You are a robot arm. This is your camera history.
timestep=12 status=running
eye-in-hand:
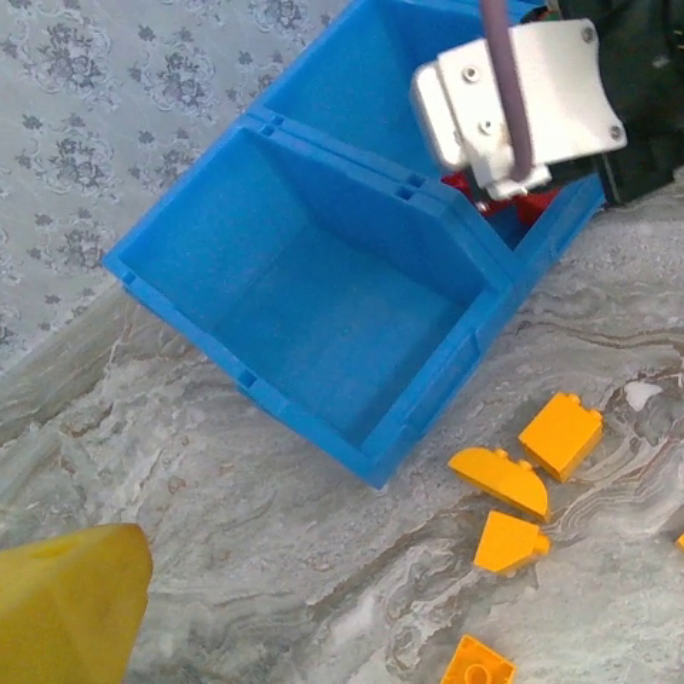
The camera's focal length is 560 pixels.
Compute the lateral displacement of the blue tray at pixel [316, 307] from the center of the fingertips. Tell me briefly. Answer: Something like 87 millimeters to the left.
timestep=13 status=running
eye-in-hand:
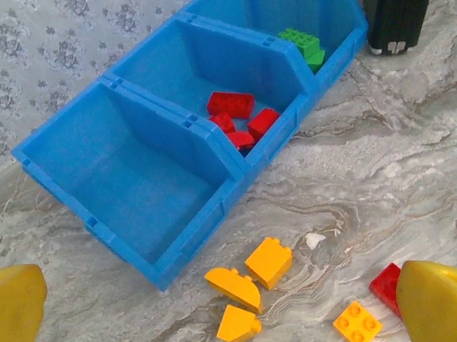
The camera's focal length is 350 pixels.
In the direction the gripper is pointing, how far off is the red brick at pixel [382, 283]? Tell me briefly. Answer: Close to 182 millimeters.
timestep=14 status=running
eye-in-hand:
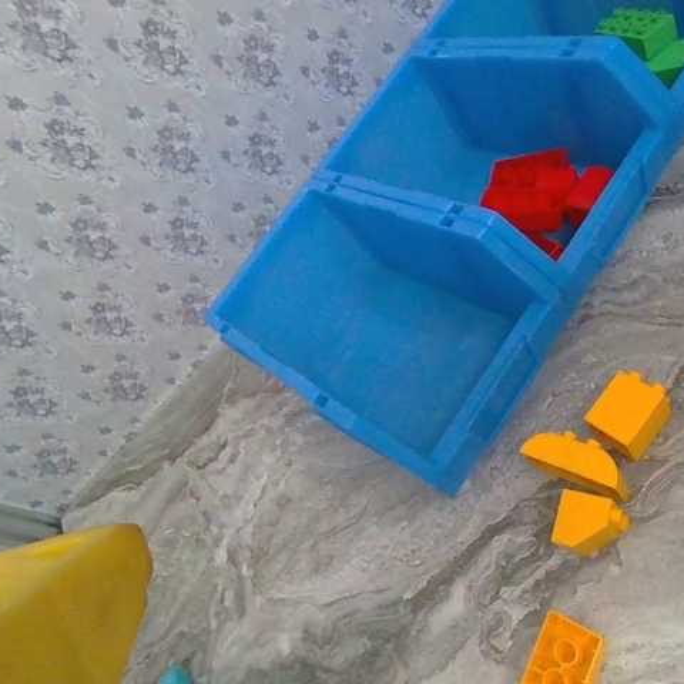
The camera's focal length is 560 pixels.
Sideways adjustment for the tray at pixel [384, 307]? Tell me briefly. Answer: It comes to 37 millimeters to the left.
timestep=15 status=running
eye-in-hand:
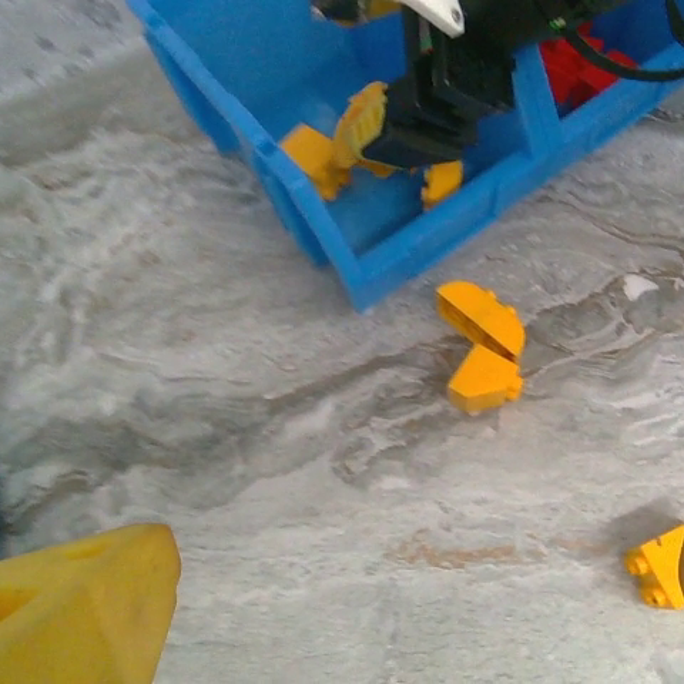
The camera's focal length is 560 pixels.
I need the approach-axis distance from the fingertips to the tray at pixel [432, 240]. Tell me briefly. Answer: 264 millimeters more.
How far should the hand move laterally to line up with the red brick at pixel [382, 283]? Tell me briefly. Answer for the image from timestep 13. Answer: Approximately 159 millimeters to the right.
